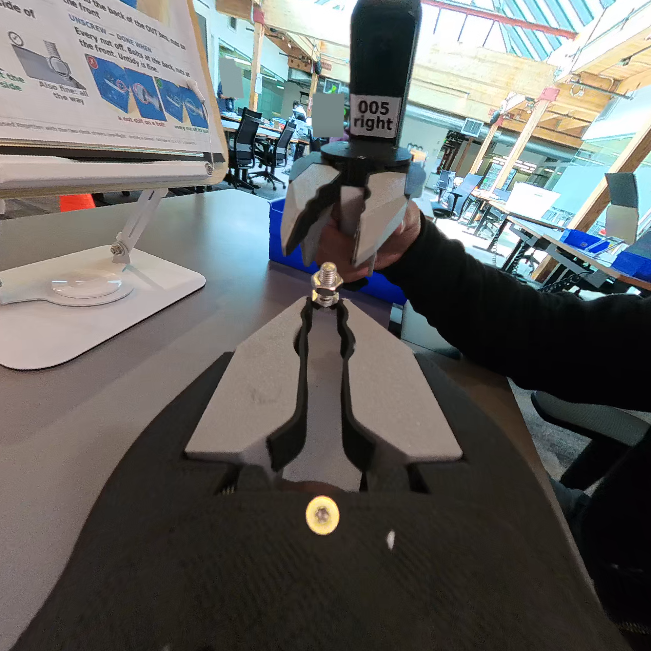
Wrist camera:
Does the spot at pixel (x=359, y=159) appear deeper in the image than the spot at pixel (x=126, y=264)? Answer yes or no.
no

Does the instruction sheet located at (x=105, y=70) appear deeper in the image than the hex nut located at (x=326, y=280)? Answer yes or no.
yes

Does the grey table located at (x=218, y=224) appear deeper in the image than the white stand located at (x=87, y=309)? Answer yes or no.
yes

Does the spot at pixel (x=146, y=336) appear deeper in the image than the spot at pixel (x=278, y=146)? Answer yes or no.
no

